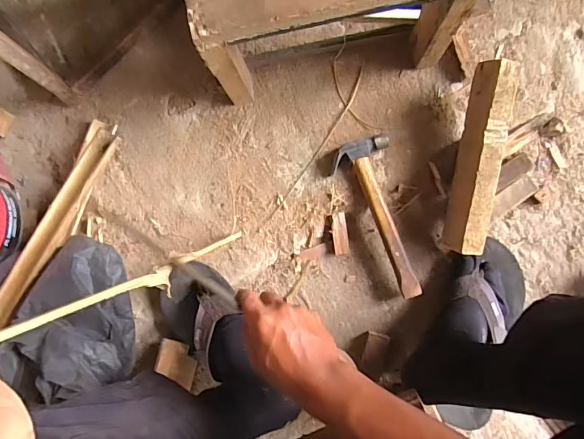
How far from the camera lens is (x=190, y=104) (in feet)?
2.190

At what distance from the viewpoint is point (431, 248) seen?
0.663m

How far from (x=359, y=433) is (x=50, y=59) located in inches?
28.89

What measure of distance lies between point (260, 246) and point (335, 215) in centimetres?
12.6

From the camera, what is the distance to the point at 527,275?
64.5 cm

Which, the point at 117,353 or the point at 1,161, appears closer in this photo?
the point at 117,353

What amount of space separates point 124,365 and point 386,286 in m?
0.399

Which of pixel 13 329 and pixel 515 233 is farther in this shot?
pixel 515 233

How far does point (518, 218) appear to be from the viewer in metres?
0.651

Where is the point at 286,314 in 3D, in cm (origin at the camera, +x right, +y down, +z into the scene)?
(-0.5, 9.5, 42.1)

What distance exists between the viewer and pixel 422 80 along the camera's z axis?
640mm

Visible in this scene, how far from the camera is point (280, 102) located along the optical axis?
654 millimetres

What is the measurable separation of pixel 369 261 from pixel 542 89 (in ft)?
1.209

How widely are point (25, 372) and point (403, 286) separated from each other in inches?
21.42

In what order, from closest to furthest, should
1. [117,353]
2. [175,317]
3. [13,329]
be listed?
[13,329]
[117,353]
[175,317]

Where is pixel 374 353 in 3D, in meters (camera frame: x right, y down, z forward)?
(0.124, 0.199, 0.629)

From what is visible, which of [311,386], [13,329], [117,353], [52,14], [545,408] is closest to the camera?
[13,329]

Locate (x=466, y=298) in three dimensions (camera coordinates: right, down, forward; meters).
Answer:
(0.243, 0.109, 0.585)

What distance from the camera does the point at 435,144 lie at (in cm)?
63.9

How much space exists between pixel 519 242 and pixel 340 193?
290 millimetres

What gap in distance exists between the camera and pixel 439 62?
24.78 inches

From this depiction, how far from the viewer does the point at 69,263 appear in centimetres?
56.9

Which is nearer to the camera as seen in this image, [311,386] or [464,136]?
[311,386]
